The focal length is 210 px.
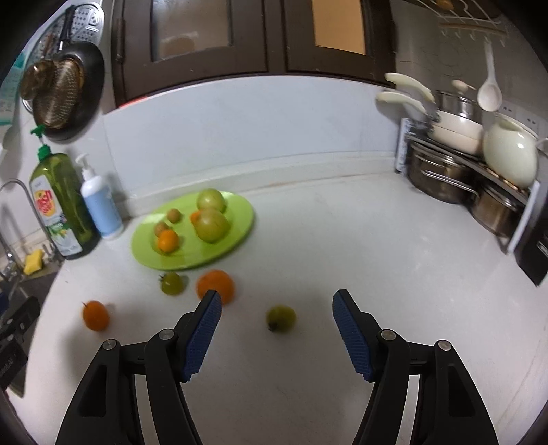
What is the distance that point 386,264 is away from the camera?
262mm

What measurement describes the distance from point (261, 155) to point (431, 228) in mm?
378

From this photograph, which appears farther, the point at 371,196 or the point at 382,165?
the point at 382,165

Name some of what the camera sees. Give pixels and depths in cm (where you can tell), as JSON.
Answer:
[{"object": "small green tomato", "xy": [281, 318], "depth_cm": 18.6}, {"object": "rack", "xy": [473, 164]}, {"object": "green plate", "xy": [240, 233], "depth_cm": 30.3}]

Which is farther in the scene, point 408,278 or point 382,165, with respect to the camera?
point 382,165

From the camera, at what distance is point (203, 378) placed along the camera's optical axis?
6.17 inches

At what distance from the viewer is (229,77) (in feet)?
1.186

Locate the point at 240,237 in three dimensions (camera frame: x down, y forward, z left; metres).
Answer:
(0.003, 0.294, 0.050)

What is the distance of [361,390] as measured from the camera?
139 mm

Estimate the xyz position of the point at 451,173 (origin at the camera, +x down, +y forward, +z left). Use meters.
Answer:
(-0.144, 0.346, -0.403)

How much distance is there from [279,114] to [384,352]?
443 mm

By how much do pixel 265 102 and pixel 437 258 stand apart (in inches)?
16.65

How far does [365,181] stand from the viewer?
18.90 inches

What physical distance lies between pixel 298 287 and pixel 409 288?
0.144 m

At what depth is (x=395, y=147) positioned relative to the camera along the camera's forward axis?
1.664 feet

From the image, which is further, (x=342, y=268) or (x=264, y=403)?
(x=342, y=268)

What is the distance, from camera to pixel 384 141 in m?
0.487

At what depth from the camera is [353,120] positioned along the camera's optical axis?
433mm
